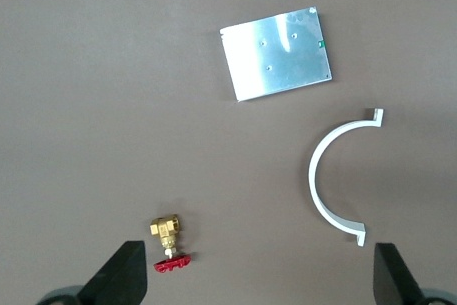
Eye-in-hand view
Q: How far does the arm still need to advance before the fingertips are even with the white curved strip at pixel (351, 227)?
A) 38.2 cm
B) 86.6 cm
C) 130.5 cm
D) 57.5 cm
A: A) 38.2 cm
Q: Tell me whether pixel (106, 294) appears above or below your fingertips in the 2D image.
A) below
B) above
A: A) below
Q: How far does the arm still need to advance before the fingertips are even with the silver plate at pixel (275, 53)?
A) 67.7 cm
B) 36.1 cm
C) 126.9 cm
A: B) 36.1 cm
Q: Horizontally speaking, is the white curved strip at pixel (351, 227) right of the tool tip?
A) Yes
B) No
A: A) Yes
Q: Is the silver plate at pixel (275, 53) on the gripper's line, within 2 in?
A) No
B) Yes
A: A) No
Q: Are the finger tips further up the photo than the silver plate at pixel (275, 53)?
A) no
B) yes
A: A) no
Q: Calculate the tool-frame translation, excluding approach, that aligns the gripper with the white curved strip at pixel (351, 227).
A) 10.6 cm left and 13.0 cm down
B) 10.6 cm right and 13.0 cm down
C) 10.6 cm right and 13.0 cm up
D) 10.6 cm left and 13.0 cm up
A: B) 10.6 cm right and 13.0 cm down
